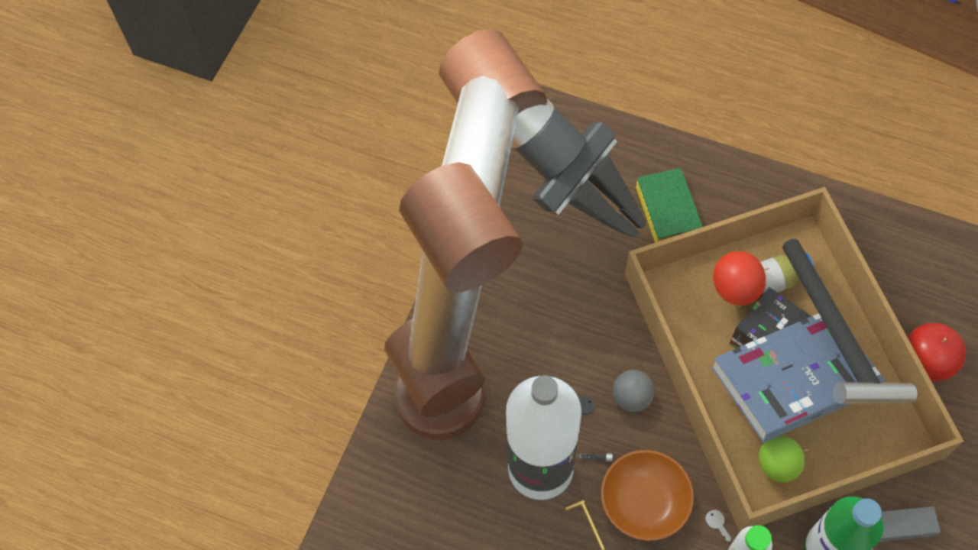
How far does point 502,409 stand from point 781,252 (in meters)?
0.470

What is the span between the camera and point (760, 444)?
163.3cm

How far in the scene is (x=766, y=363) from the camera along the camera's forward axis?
62.81 inches

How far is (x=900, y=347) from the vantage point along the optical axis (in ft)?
5.352

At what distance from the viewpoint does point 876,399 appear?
1.515 meters

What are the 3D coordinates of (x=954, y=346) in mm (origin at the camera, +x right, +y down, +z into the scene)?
(622, 95, 1614)

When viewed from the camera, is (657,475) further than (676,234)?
No

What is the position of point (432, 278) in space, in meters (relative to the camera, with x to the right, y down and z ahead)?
(-0.061, 0.004, 1.315)

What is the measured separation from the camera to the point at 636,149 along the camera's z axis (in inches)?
72.43

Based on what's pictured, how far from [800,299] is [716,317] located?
125mm

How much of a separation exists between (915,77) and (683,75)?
1.879 feet

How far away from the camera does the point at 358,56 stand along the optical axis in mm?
3061

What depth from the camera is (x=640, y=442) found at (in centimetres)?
164.1

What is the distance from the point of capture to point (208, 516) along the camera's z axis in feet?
8.401

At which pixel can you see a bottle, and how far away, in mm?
[847,526], 1422 mm

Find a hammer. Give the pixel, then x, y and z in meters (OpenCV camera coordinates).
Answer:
[846, 341], at (0.465, 0.087, 1.571)

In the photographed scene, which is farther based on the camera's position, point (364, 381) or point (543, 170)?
point (364, 381)

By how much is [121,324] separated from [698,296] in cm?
153.7

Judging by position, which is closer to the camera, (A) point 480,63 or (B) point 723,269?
(A) point 480,63
